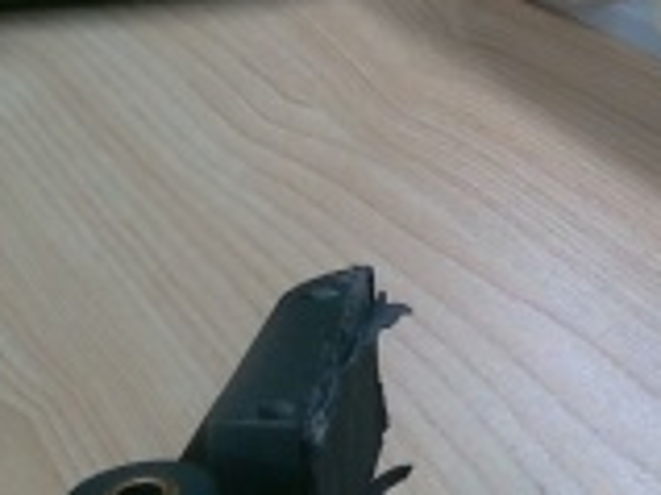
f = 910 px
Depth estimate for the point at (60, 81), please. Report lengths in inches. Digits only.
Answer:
14.2
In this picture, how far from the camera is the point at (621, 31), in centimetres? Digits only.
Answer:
25.7
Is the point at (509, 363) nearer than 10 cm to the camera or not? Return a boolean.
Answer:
False
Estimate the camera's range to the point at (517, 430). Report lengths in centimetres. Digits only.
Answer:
19.7
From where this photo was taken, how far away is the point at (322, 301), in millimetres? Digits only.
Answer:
96
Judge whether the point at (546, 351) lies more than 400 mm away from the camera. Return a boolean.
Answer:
False
